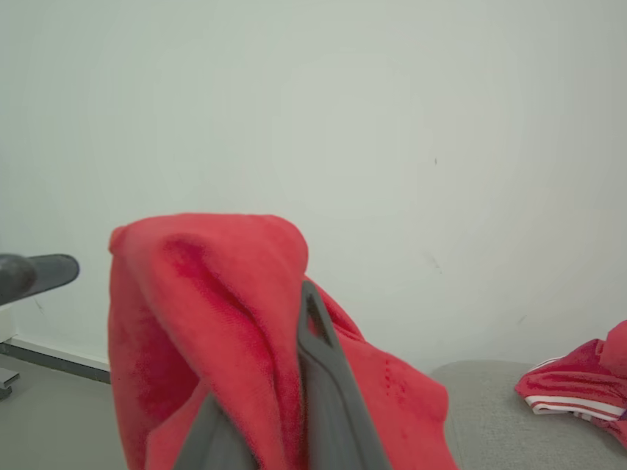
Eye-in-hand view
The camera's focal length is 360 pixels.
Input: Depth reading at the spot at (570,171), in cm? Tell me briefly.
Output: Close to 55.7 cm.
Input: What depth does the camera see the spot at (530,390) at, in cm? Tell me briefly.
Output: Somewhere near 37.6 cm.
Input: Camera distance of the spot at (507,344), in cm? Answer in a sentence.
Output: It's roughly 62.8 cm from the lens.
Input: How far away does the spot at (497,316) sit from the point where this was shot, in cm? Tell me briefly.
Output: 62.2 cm or so.
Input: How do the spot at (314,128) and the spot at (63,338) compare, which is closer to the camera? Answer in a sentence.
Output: The closer one is the spot at (314,128).
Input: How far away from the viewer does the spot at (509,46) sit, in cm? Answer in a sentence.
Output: I'd say 54.2 cm.
